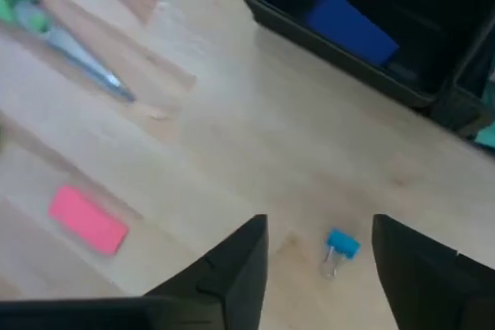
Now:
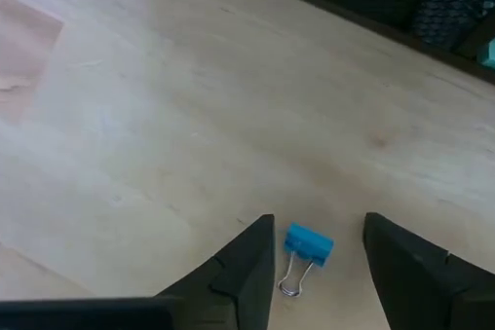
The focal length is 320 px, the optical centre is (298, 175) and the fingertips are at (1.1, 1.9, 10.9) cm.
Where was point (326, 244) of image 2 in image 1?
[355, 244]
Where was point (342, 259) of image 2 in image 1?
[364, 257]
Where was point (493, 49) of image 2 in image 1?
[481, 135]
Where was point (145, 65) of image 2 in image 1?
[247, 113]
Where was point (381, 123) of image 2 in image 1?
[402, 171]
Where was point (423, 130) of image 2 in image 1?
[430, 179]
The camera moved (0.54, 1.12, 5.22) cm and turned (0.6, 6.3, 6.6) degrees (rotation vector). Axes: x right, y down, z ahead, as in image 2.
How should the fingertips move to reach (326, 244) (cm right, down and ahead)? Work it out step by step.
Same point in image 1: (355, 244)
Lens distortion: small
Without the rotation = (355, 244) rotated by (-0.6, -6.3, -6.6) degrees = (327, 242)
Shift in y = 242 - 244 = -2 px, too small to triangulate
Estimated depth: about 9.8 cm
Right of the camera = (x - centre x) * depth / focal length = (326 - 298) * 9.8 / 320 = 0.9 cm
Down from the camera = (y - centre y) * depth / focal length = (244 - 175) * 9.8 / 320 = 2.1 cm
Offset = (right, down, depth) - fingertips = (0.9, 2.1, 9.8) - (1.1, 1.9, 10.9) = (-0.2, 0.2, -1.1) cm
Would the fingertips close on that exact spot? yes
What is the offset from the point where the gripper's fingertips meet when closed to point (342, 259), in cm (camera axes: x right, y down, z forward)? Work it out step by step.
Same point in image 1: (364, 257)
Lens distortion: small
Without the rotation = (364, 257) rotated by (-0.6, -6.3, -6.6) degrees = (337, 253)
Shift in y = 253 - 259 = -6 px, too small to triangulate
Estimated depth: about 10.2 cm
Right of the camera = (x - centre x) * depth / focal length = (342 - 298) * 10.2 / 320 = 1.4 cm
Down from the camera = (y - centre y) * depth / focal length = (259 - 175) * 10.2 / 320 = 2.7 cm
Offset = (right, down, depth) - fingertips = (1.4, 2.7, 10.2) - (1.1, 1.9, 10.9) = (0.3, 0.8, -0.7) cm
Would the fingertips close on that exact spot? yes
